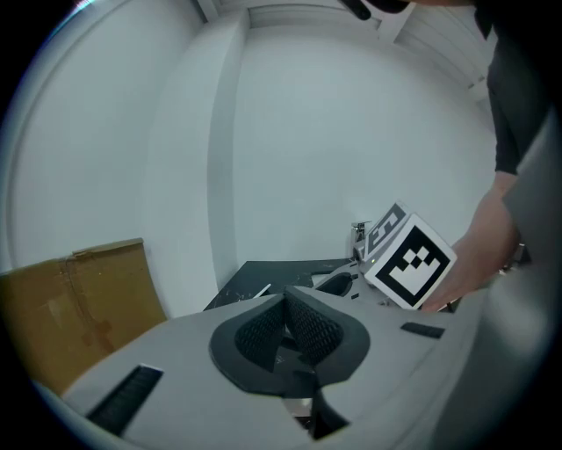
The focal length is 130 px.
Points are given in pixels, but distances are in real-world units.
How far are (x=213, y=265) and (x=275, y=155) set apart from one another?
51.6cm

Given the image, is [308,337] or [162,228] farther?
[162,228]

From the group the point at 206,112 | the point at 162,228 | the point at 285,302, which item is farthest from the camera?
the point at 162,228

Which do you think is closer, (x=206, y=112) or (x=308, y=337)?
(x=308, y=337)

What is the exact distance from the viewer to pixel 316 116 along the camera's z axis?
1.712ft

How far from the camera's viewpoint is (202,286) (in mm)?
418

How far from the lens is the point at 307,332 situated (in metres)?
0.07

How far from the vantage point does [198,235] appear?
0.40 metres

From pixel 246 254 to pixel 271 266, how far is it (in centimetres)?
14.8

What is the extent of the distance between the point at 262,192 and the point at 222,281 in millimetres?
401

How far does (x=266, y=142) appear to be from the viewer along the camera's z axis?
0.55 m

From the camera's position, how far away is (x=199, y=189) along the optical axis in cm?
38.7

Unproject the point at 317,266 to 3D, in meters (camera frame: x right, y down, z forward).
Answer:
(0.144, 0.170, 0.509)

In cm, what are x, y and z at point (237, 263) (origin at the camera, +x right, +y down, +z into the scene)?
(-21.0, 18.5, 60.0)

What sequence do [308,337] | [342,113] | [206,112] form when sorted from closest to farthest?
[308,337] → [206,112] → [342,113]

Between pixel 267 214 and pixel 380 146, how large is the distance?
0.66m

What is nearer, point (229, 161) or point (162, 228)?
point (162, 228)

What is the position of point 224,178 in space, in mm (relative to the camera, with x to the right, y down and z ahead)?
(-231, -185, 496)

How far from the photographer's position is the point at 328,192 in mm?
554

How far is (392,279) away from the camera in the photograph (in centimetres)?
8.2

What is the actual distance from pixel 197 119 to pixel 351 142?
0.66 metres

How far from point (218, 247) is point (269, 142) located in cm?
50.0

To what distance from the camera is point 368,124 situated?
0.51 meters
